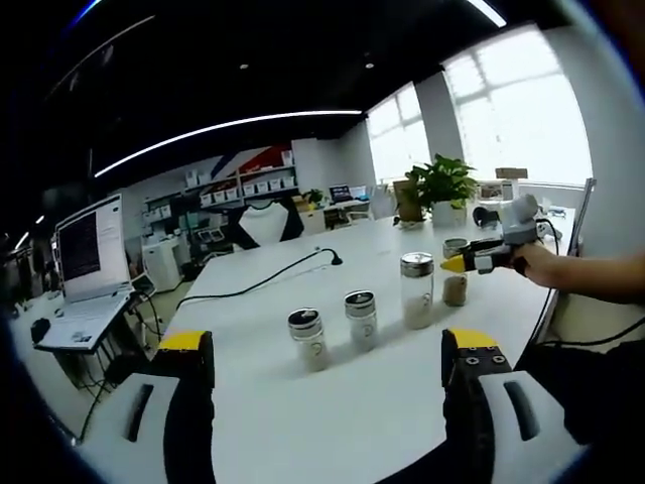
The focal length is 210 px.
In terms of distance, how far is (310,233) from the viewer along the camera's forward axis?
3067 millimetres

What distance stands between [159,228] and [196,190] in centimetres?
145.3

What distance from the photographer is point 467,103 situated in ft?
5.964

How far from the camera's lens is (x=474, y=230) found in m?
0.803

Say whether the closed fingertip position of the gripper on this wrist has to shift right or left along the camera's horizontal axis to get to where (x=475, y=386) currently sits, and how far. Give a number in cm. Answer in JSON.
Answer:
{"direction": "right", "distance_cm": 5.8}

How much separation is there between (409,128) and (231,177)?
4.126m

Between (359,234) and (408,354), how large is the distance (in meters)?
0.869

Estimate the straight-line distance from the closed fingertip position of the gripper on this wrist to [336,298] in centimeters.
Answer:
36.2

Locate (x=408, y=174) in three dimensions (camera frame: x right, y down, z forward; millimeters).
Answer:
(429, -349, 1044)

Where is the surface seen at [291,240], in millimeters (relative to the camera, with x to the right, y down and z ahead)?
(-218, 4, 1232)

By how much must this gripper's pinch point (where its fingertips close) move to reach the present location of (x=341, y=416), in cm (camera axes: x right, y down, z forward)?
(1.7, 15.4, 5.7)

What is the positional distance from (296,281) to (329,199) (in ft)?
10.342

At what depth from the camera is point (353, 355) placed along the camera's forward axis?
287 millimetres

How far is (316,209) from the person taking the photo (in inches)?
125.28

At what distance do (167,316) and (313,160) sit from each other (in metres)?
4.773

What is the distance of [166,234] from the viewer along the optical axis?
4303 millimetres

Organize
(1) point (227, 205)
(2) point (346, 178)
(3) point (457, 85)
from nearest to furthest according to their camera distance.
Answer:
(3) point (457, 85)
(1) point (227, 205)
(2) point (346, 178)

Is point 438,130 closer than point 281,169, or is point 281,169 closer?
point 438,130

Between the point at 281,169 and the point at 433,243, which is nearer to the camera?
the point at 433,243

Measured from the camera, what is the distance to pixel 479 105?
5.463 ft

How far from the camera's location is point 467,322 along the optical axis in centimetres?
29.1

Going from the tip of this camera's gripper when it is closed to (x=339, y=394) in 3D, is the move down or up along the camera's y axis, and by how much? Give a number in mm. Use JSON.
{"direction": "down", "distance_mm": 146}

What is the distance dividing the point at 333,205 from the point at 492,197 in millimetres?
2366

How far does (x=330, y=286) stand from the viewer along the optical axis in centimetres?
54.7

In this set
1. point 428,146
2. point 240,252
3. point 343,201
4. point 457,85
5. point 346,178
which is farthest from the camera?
point 346,178

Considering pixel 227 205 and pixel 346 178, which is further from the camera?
pixel 346 178

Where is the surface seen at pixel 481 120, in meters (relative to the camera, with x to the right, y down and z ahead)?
(1.828, -1.430, 1.738)
